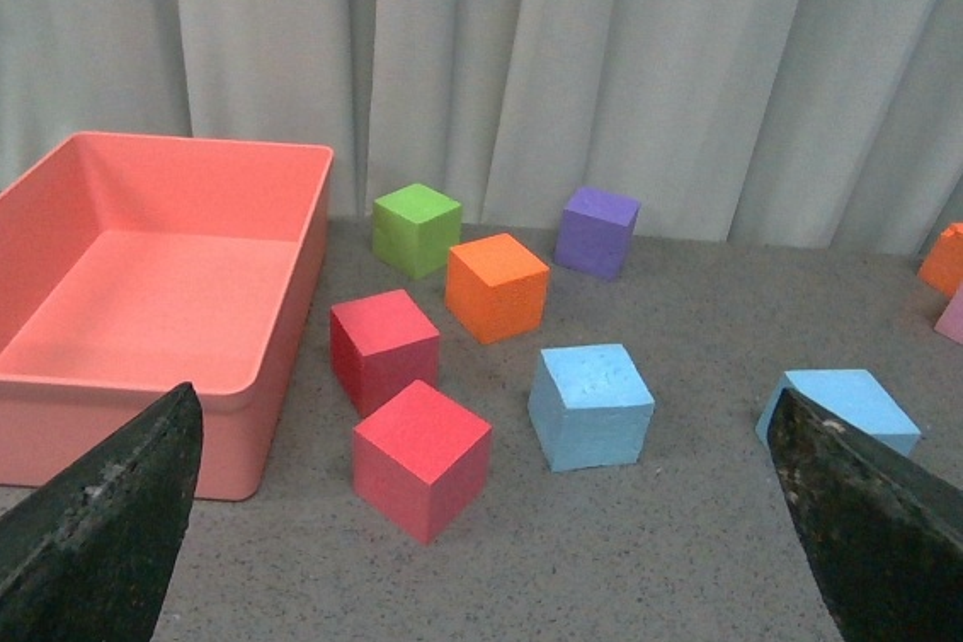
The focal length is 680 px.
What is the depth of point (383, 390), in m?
0.477
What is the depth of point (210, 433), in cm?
37.3
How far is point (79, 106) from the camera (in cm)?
67.1
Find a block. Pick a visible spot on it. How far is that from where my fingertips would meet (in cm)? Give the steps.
Where the fingertips would meet: at (486, 409), depth ~ 10.2 cm
Block: at (421, 447), depth ~ 38.9 cm
Ahead = object depth - fingertip depth = 38.9 - 10.2 = 28.7 cm
Right of the fingertips ~ -0.8 cm
Down from the fingertips ~ 7.3 cm
Total distance = sqrt(ahead**2 + right**2 + down**2) = sqrt(28.7**2 + (-0.8)**2 + 7.3**2) = 29.6 cm
